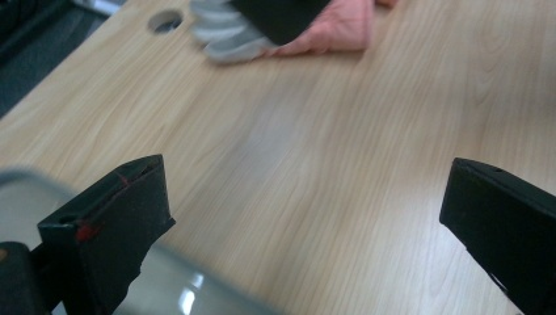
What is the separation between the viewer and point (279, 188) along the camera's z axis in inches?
10.07

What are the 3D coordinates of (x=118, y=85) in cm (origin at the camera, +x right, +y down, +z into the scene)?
(-19.0, -8.5, 33.6)

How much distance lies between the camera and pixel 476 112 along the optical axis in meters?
0.273

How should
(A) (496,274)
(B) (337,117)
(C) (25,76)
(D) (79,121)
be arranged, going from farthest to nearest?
(C) (25,76)
(D) (79,121)
(B) (337,117)
(A) (496,274)

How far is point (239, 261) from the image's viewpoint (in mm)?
230

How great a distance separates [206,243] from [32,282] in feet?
0.648

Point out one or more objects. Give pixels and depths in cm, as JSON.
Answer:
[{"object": "pink glove", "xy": [335, 26], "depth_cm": 29.5}, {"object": "table", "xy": [165, 21], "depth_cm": 38.5}]

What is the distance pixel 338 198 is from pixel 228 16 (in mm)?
246

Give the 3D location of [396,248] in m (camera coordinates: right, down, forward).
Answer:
(0.093, 0.071, 0.223)

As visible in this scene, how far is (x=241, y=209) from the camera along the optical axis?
25.0 centimetres

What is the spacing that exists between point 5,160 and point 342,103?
0.362 m

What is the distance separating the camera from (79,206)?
61mm

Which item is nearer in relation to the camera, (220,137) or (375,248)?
(375,248)

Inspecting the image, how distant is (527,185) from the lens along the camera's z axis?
0.225 ft

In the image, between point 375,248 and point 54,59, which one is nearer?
point 375,248

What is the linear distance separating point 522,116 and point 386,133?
128mm

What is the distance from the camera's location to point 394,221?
23.3 cm

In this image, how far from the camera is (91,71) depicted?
354mm
